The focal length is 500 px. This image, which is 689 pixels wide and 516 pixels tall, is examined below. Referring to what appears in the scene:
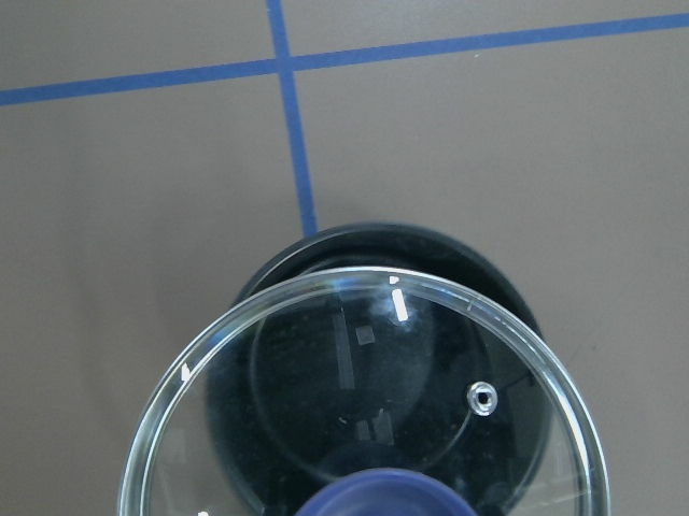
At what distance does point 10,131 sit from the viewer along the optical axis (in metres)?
0.324

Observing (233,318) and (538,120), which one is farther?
(538,120)

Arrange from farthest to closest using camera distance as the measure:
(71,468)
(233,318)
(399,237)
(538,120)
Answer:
(538,120) > (71,468) > (399,237) > (233,318)

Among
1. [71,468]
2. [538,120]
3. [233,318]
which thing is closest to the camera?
[233,318]

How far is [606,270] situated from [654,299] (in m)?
0.040

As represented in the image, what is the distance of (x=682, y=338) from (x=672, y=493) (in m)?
0.109

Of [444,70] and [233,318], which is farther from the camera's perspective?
[444,70]

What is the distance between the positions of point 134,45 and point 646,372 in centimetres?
41.5

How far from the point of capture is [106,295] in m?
0.324

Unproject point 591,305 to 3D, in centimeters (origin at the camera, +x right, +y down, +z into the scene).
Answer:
(17.2, 3.2, 34.7)

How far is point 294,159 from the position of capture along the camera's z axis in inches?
13.24

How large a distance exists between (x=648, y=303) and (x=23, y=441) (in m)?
0.428

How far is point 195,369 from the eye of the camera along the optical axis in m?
0.221

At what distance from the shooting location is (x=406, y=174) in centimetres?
34.1

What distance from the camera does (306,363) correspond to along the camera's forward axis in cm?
24.0

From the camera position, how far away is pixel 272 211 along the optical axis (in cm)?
33.4

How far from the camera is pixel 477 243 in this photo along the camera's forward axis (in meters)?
0.343

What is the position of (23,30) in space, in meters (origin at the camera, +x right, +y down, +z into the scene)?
(-0.211, -0.151, 0.326)

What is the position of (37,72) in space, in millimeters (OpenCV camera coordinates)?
(-202, -123, 326)

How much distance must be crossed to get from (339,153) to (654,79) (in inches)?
9.18

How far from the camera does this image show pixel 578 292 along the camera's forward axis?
0.347m

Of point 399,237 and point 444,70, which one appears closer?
point 399,237

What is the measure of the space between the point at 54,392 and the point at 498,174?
0.327 metres
